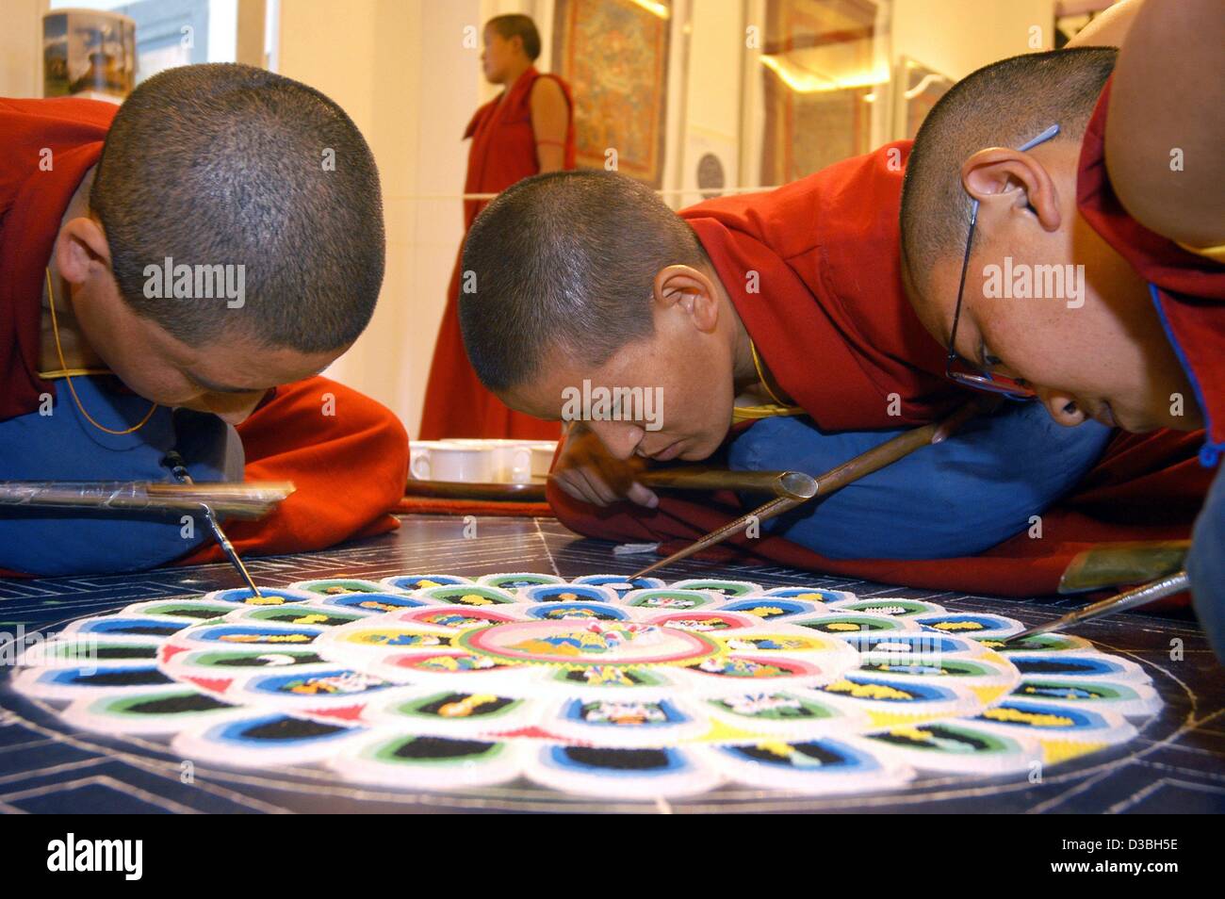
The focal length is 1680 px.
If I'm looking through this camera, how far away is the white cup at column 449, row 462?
It's about 1.799 meters away.
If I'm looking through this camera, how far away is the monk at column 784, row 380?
It's about 1.231 meters away.
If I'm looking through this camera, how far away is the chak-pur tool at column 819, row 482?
It's about 1.228 meters away.
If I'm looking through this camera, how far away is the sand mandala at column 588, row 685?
It's about 0.877 meters away.
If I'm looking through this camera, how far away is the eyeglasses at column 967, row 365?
It's about 1.080 meters away.
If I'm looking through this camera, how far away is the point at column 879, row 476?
It's about 1.250 meters away.
